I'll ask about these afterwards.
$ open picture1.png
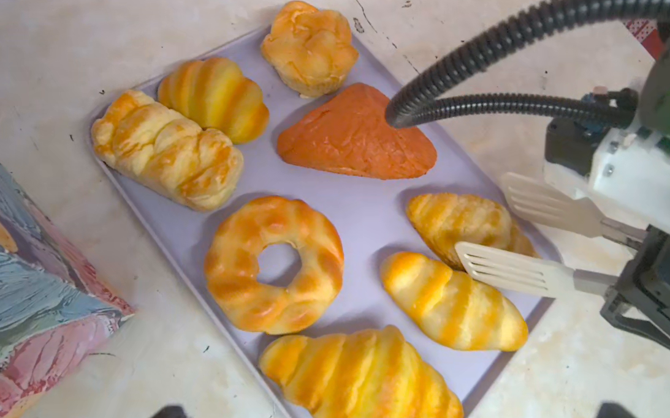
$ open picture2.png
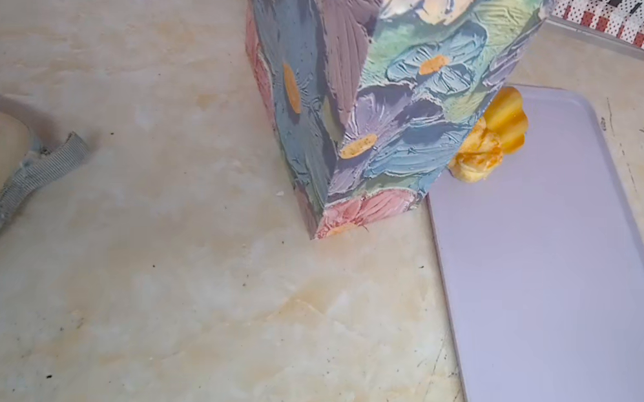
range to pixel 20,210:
40.3 centimeters
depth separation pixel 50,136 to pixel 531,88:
8.4 centimeters
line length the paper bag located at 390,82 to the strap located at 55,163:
27.4 centimeters
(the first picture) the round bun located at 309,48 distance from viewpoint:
38.3 centimeters
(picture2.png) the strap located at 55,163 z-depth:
39.0 centimeters
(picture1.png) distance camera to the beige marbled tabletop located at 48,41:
41.4 centimeters
